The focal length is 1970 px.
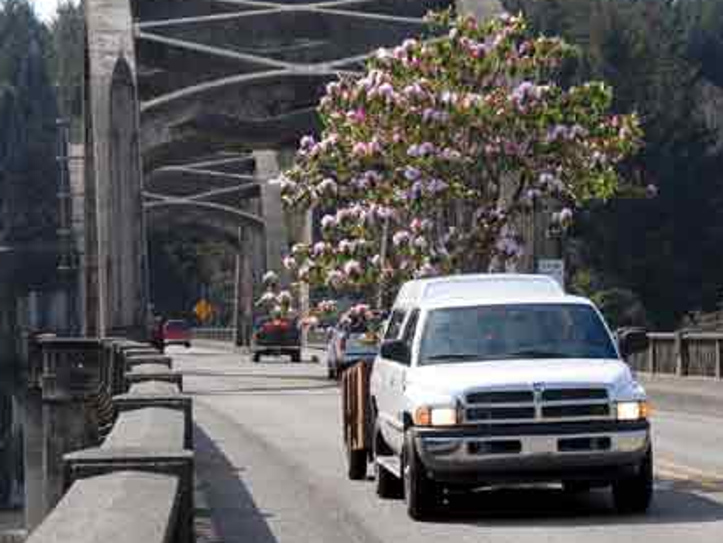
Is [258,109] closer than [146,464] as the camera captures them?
No

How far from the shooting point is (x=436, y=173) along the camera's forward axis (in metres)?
23.1

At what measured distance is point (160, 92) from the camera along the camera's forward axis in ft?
177

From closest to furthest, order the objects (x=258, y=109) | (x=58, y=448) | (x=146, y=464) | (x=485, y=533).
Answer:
(x=146, y=464)
(x=485, y=533)
(x=58, y=448)
(x=258, y=109)

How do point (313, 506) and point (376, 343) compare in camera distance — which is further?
point (376, 343)

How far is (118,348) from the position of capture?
3154 centimetres

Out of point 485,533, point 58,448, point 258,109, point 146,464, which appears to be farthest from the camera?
point 258,109

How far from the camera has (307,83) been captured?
51452mm

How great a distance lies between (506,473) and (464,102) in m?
8.06

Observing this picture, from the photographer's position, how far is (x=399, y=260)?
23637mm

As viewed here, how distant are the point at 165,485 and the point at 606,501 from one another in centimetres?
862

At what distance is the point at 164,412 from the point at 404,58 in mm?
9385

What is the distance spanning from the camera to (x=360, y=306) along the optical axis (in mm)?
23643

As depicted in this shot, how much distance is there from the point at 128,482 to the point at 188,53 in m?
42.6

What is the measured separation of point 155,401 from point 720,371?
903 inches

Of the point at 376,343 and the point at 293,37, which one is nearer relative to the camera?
the point at 376,343

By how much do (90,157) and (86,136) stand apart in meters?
1.47

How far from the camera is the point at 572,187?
75.6ft

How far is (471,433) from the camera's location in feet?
48.6

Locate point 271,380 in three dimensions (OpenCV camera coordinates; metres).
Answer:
(-2.37, 2.85, 51.72)

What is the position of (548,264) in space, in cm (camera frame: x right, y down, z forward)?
(364, -14, 3839)

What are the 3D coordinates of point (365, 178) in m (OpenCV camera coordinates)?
(0.05, -1.09, 23.14)

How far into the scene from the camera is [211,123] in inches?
2108
